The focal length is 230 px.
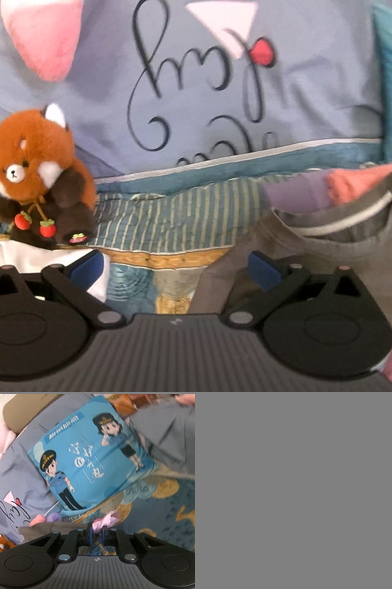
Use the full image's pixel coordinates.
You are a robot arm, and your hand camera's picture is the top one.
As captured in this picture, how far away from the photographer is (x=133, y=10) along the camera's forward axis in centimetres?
23.7

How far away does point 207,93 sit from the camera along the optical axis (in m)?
0.322

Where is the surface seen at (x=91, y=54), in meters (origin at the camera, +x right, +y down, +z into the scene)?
(-0.158, -0.224, 0.277)

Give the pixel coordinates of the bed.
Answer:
(161,223)

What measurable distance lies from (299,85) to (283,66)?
40 millimetres

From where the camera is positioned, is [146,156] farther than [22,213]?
Yes

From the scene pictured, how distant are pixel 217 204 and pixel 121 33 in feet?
0.996

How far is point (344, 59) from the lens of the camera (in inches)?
10.38

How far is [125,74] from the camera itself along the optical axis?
0.302m

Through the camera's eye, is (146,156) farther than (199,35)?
Yes

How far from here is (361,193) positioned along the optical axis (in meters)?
0.204

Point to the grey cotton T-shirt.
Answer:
[336, 250]

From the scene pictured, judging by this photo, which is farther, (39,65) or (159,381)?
(39,65)

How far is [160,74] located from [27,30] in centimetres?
21.0

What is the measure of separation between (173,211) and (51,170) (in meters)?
0.197

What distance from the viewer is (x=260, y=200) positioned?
325mm

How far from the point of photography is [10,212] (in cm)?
24.5

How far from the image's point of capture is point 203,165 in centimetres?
38.4

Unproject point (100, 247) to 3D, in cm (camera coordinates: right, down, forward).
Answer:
(-14.5, 7.8, 31.7)
